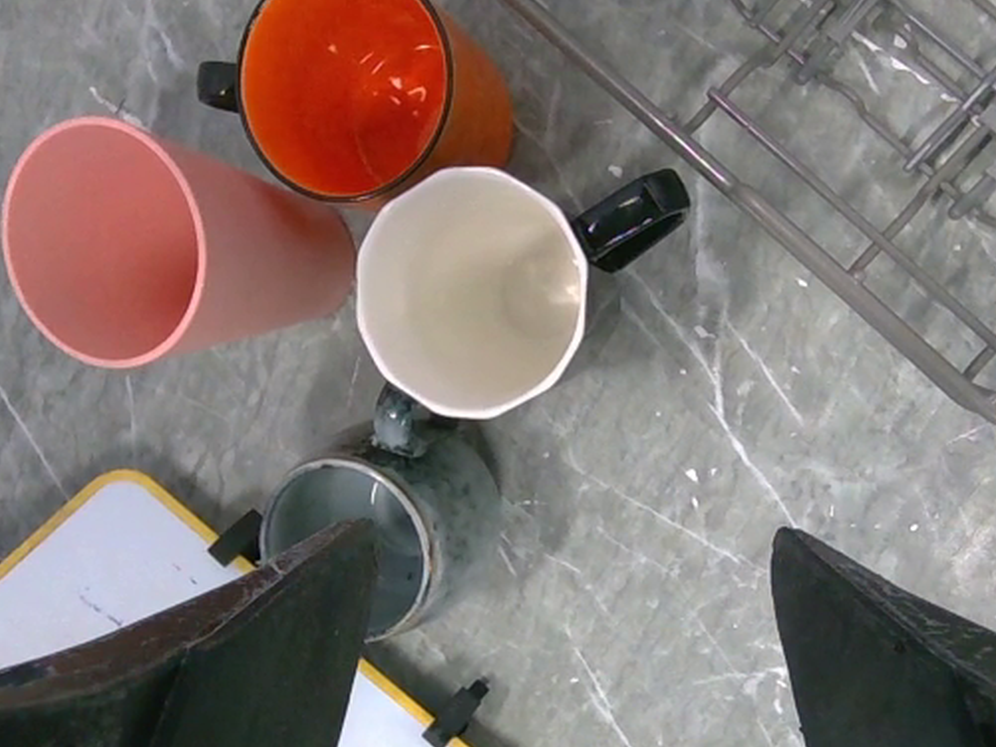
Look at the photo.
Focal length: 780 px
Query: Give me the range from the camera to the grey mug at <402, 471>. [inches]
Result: 12.5 inches
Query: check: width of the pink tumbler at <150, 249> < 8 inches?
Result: yes
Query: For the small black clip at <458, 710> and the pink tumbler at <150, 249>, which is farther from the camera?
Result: the small black clip
